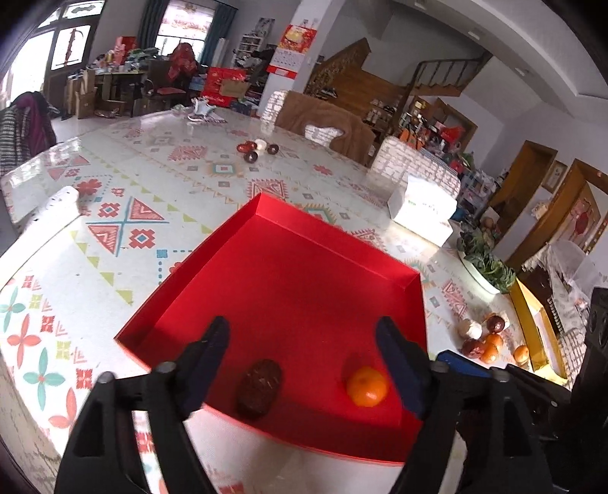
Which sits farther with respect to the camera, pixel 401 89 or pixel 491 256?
pixel 401 89

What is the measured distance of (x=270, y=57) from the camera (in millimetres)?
1941

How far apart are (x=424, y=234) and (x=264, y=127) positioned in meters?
0.562

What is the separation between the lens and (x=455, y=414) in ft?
0.159

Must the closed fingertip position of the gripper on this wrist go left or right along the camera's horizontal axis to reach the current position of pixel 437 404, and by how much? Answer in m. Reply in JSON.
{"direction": "right", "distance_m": 0.043}

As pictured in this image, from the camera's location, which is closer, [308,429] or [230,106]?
[308,429]

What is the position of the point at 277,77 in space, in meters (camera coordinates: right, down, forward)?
(-0.277, -1.953, 2.000)

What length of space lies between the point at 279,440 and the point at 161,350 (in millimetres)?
106

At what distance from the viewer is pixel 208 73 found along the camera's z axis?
1.881m

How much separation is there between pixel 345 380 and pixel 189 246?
20.3 centimetres

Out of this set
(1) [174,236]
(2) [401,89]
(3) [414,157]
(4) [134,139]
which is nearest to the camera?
(1) [174,236]

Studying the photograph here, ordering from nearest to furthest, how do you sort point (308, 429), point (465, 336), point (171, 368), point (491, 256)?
point (171, 368) < point (308, 429) < point (465, 336) < point (491, 256)

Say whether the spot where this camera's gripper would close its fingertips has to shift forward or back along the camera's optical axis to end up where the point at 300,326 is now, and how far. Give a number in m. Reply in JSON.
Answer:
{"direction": "forward", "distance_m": 0.075}

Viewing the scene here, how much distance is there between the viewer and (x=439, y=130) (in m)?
2.413

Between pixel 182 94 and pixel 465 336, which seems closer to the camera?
pixel 465 336

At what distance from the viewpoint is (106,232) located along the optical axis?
0.631ft

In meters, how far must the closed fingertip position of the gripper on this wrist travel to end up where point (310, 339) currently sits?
0.079

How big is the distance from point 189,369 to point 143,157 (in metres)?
0.408

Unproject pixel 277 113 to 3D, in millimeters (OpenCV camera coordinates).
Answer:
(-105, -593, 840)

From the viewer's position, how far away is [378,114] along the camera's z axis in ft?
9.511

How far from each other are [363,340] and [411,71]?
521.0 cm

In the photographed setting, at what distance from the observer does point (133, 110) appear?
2.140 metres

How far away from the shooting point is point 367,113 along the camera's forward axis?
9.867 ft

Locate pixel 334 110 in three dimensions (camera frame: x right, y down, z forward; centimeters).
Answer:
(12.5, -58.3, 79.9)

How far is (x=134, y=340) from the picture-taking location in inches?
5.01

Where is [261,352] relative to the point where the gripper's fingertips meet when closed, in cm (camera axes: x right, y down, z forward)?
(-3.3, 4.3, 4.4)

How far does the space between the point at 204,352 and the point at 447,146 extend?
3.461 metres
